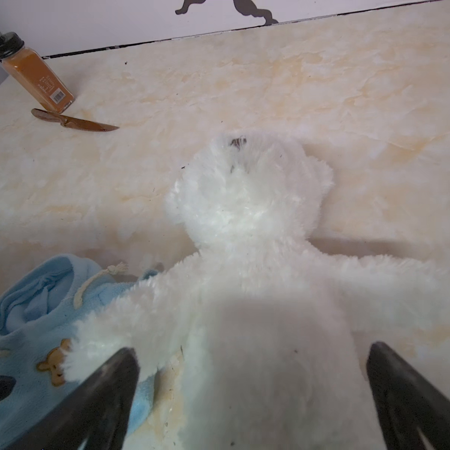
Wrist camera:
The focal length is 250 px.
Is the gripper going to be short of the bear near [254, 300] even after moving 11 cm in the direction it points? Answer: nope
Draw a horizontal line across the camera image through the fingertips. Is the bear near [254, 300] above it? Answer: Yep.
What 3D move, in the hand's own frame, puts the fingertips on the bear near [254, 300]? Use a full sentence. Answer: Using the gripper's own axes, the move from the fingertips to the bear near [254, 300] is 0.4 cm to the right, 3.1 cm down and 5.8 cm forward.
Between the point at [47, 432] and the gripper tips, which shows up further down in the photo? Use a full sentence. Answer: In the photo, the point at [47, 432] appears further down.
